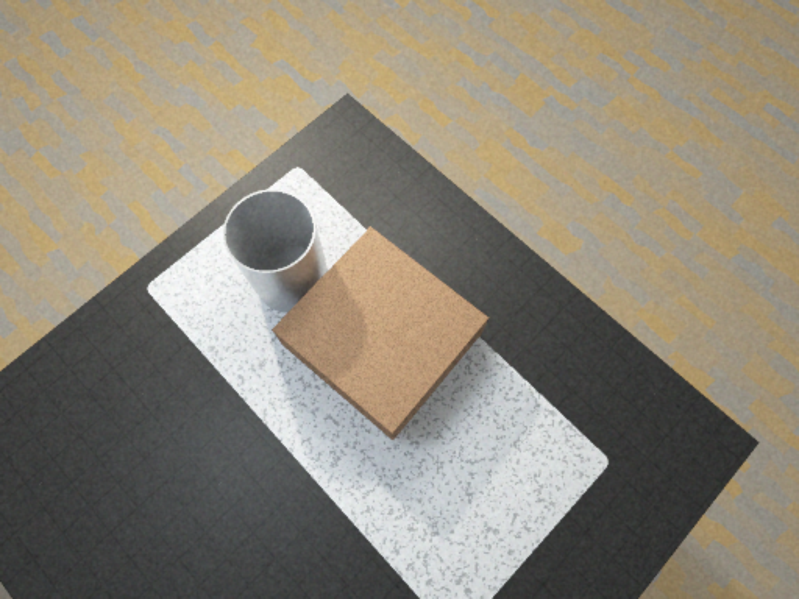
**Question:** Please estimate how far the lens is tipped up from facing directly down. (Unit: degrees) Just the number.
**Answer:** 20

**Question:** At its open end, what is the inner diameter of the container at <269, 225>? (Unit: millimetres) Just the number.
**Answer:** 118

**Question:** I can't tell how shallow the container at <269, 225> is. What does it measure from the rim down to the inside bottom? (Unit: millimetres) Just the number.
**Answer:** 173

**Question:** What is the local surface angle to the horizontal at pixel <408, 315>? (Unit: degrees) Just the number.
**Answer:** 0

